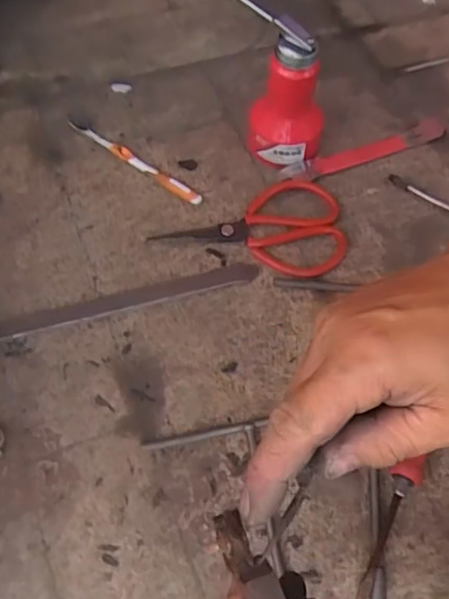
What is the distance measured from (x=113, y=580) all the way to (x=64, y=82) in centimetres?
51.3

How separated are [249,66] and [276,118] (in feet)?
0.396

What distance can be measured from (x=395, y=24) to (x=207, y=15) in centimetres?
22.9

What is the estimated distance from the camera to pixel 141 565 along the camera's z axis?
1.457 feet

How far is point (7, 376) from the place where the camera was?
513 mm

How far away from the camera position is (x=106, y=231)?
0.581 meters

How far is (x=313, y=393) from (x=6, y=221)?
46.0 cm

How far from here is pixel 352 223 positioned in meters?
0.590

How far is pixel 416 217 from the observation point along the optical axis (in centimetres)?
59.8

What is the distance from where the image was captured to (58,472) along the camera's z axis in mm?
476

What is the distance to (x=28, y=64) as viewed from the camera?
0.666 m

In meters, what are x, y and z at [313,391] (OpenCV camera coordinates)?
(0.034, 0.035, 0.219)

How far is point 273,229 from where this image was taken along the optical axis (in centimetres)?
58.2

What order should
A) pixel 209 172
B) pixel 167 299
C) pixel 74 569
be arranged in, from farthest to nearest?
1. pixel 209 172
2. pixel 167 299
3. pixel 74 569

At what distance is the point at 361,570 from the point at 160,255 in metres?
0.328

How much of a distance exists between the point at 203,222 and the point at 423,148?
0.846 ft

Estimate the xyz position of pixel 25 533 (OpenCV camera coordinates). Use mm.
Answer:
(-154, 181, 454)

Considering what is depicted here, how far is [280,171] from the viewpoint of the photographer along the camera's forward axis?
0.619 m

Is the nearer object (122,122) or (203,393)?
(203,393)

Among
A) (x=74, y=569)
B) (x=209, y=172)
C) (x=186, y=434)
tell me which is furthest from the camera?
(x=209, y=172)

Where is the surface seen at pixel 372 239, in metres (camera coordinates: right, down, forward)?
(0.148, -0.060, 0.584)

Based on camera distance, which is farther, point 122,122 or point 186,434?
point 122,122
